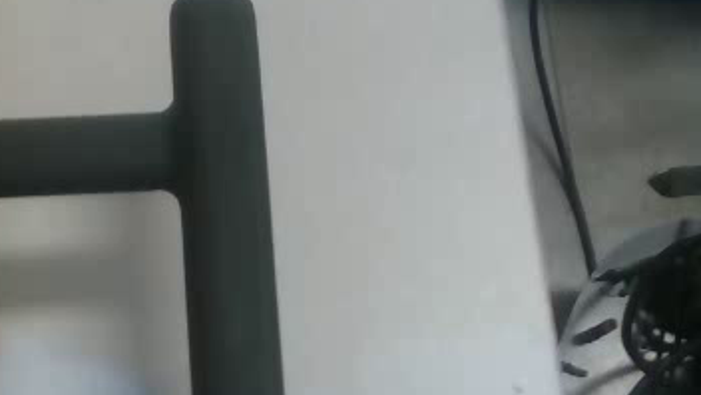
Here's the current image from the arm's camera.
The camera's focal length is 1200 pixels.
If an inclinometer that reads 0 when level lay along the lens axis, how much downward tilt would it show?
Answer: 73 degrees
